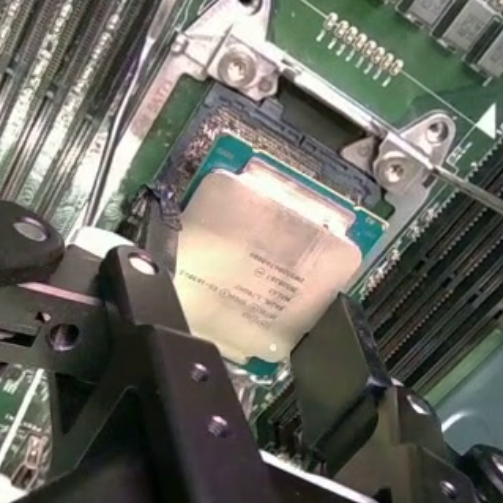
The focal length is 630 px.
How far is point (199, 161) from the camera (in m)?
0.16
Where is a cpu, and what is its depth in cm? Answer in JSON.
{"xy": [273, 254], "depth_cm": 14.8}
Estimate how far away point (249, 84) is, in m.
0.14
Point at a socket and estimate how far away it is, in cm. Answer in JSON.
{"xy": [205, 130], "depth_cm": 15.3}
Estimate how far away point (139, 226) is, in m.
0.14
